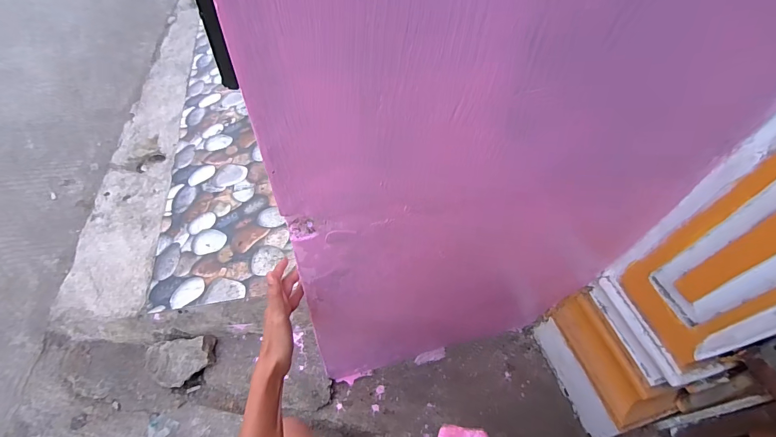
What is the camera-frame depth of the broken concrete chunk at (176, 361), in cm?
84.6
